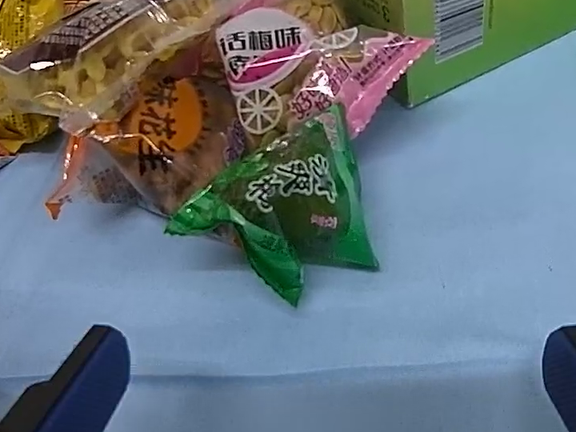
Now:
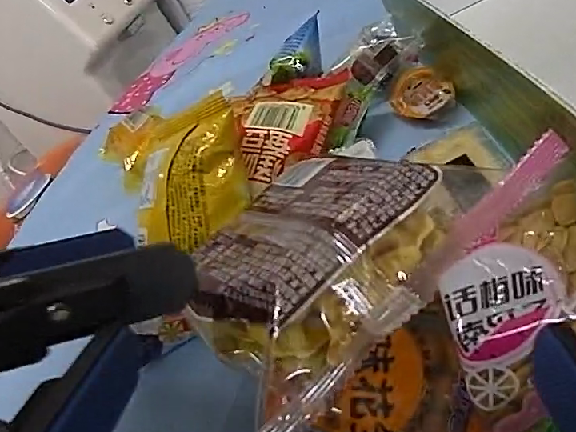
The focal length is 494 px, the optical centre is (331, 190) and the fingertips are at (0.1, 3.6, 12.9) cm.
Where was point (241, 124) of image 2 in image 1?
out of view
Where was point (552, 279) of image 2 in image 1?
[308, 36]
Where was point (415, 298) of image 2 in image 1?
[196, 33]
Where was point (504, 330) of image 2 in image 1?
[267, 59]
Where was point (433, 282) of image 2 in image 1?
[211, 34]
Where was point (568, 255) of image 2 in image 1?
[322, 24]
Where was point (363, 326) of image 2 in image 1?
[154, 48]
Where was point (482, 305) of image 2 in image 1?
[249, 47]
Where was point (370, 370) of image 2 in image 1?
[157, 103]
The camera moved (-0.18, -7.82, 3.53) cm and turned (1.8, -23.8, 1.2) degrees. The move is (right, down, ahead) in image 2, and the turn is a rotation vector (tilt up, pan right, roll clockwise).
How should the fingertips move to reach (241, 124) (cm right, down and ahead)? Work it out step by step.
Same point in image 1: out of view, so can't triangulate
Depth by eye ≈ 26.0 cm
Right of the camera ≈ -4.9 cm
Down from the camera ≈ -3.6 cm
From the fingertips = (right, down, depth) - fingertips = (-4.9, -3.6, 26.0) - (0.1, 3.6, 12.9) = (-5.0, -7.2, 13.1) cm
Would the fingertips close on that exact spot? no
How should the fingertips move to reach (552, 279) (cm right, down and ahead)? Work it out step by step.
Same point in image 1: (308, 36)
Lens distortion: large, but it mostly cancels out here
Corrected for the turn = (308, 36) rotated by (-1.8, 23.8, -1.2) degrees = (518, 41)
Disparity in y = 41 - 279 = -238 px
Pixels from centre = 41 - 190 = -149 px
Depth = (focal length * move down - pixels from centre * move ahead) / disparity = (494 * (-7.82) - (-149) * 3.53) / (-238) = (-3863.08 - (-525.97)) / (-238) = -3337.11 / (-238) = 14.0 cm
Right of the camera ≈ 6.8 cm
Down from the camera ≈ 2.8 cm
From the fingertips = (right, down, depth) - fingertips = (6.8, 2.8, 14.0) - (0.1, 3.6, 12.9) = (6.7, -0.8, 1.1) cm
Would the fingertips close on that exact spot? no
